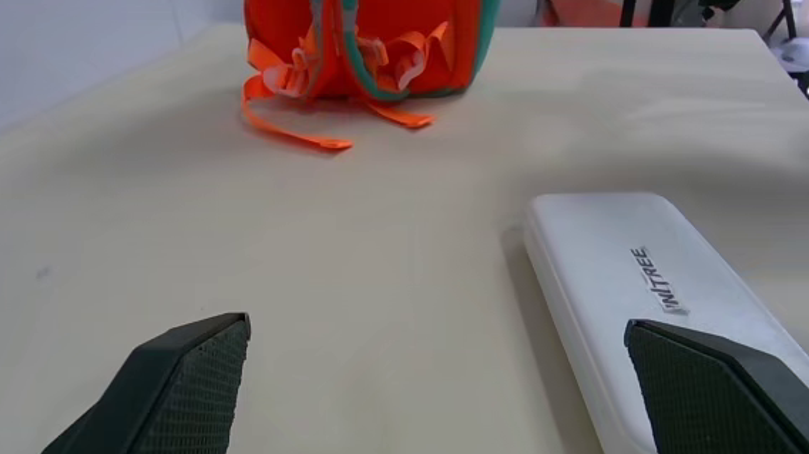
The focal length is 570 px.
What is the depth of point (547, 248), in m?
0.248
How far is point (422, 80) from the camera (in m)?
0.480
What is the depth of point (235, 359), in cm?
9.5
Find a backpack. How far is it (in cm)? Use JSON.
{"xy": [389, 29], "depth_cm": 43.5}
